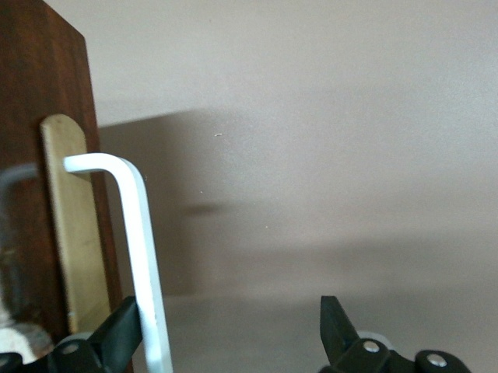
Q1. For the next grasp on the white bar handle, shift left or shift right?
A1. left

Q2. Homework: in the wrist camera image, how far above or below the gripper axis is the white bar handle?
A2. up: 0.072 metres

